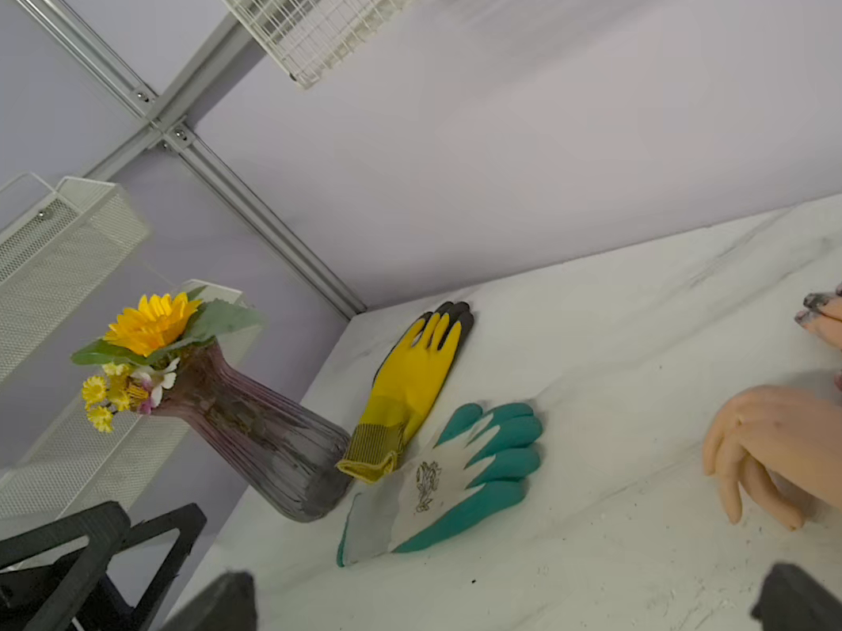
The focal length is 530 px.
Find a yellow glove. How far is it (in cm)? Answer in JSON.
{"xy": [413, 371], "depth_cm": 63.0}
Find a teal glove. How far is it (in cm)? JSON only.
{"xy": [440, 493], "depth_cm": 47.4}
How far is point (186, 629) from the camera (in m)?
0.08
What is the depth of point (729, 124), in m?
0.47
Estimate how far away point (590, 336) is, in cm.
51.7
